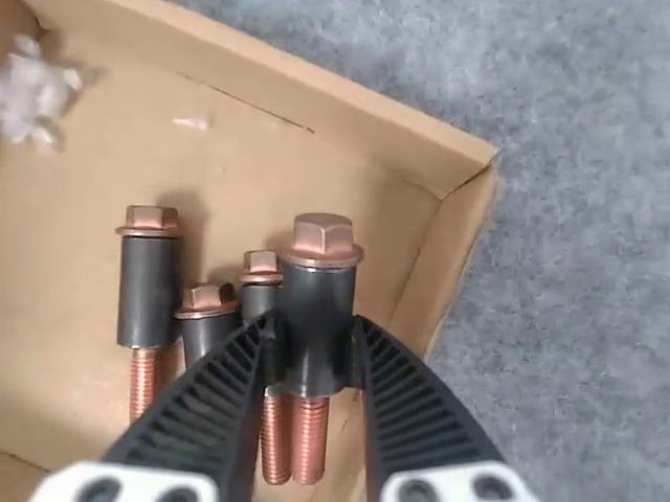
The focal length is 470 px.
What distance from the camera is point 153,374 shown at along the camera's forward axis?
0.570ft

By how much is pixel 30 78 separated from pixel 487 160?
0.170 metres

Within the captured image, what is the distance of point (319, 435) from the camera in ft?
0.461

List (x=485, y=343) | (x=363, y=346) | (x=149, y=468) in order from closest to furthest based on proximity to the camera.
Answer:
(x=149, y=468)
(x=363, y=346)
(x=485, y=343)

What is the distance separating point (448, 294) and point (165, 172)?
0.385 ft

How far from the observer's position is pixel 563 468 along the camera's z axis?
18.2 centimetres

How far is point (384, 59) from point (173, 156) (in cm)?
9.1

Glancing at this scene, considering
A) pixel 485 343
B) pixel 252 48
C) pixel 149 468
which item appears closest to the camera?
pixel 149 468

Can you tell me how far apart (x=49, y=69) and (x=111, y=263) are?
78mm

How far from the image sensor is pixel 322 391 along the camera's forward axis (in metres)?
0.124

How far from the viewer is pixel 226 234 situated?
0.187m

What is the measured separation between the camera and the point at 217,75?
17.1cm

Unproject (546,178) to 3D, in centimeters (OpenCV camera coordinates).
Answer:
(8.5, -2.6, 18.5)

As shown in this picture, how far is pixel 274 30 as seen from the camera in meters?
0.186

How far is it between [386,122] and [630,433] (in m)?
0.152

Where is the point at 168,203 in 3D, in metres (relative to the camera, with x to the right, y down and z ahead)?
(-0.063, -0.017, 0.187)

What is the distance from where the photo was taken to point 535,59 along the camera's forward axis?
0.612 feet

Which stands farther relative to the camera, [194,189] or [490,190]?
[194,189]

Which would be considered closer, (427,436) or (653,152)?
(427,436)

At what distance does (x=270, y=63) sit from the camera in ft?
0.476

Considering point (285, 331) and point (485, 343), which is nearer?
point (285, 331)

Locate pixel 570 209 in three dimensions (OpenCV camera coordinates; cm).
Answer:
(9.4, -1.4, 18.5)
